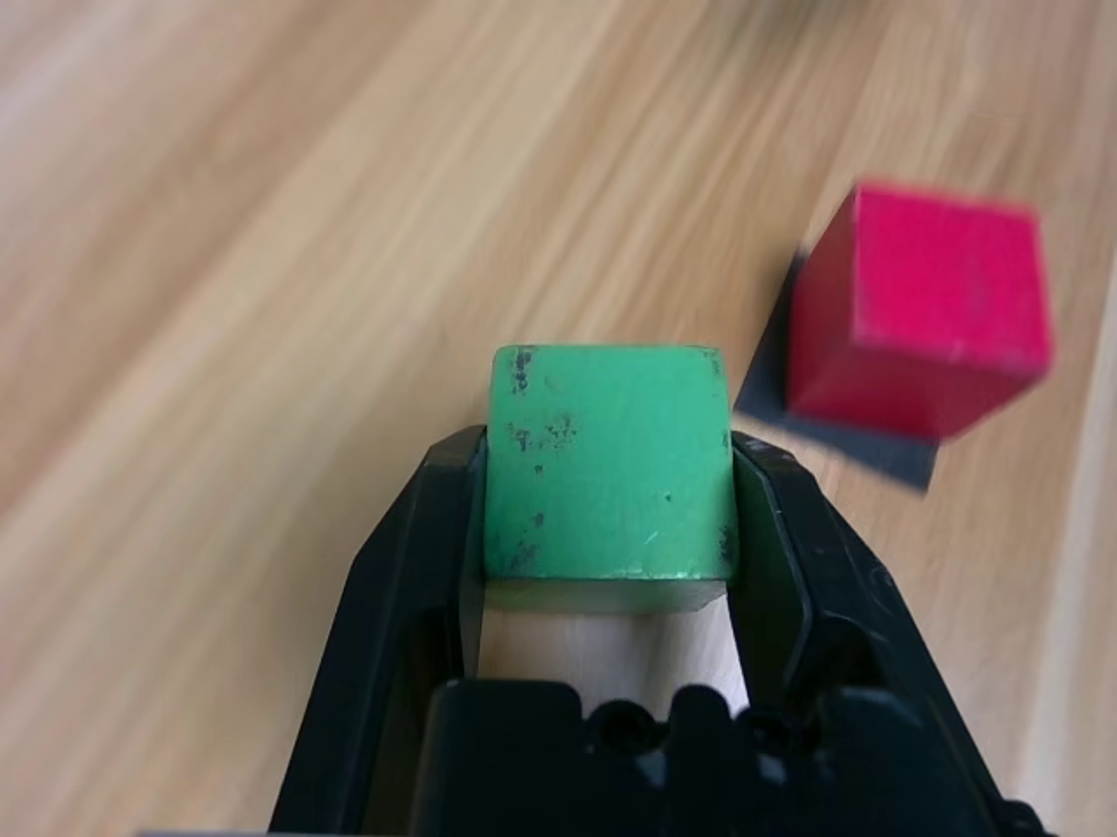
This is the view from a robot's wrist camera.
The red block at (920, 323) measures 6 cm across.
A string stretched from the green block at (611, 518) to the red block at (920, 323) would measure 8 cm.
